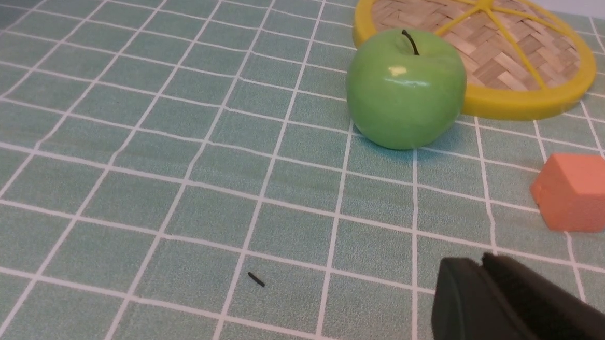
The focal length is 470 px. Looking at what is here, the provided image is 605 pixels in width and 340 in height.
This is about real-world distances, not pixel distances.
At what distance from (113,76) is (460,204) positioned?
26.5 centimetres

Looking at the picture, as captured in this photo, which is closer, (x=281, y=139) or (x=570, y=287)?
(x=570, y=287)

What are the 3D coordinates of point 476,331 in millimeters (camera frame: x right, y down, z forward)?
(32, 30, 87)

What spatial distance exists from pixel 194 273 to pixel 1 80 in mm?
212

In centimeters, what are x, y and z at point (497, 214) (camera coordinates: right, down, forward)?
(12.7, 2.9, 30.7)

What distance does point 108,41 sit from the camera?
1.250 feet

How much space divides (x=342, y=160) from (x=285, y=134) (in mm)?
45

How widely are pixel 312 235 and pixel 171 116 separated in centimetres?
13.6

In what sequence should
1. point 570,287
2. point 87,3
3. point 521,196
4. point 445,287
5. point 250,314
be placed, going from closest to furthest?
point 445,287 < point 250,314 < point 570,287 < point 521,196 < point 87,3

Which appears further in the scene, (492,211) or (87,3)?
(87,3)

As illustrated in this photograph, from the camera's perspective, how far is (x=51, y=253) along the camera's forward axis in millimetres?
242

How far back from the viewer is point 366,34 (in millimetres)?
412

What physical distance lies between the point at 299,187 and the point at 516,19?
28.6 cm

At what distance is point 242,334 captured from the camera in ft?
0.741

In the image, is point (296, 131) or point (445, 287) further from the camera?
point (296, 131)

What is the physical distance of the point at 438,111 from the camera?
0.299 metres

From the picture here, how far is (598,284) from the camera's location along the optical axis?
0.278 metres

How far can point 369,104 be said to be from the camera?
30.4cm

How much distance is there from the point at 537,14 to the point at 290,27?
9.39 inches

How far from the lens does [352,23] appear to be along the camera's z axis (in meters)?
0.462

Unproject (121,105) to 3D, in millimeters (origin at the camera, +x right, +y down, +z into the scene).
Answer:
(-127, -45, 329)

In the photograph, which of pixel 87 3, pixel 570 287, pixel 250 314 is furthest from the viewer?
pixel 87 3

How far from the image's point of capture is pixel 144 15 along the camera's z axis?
0.416 metres
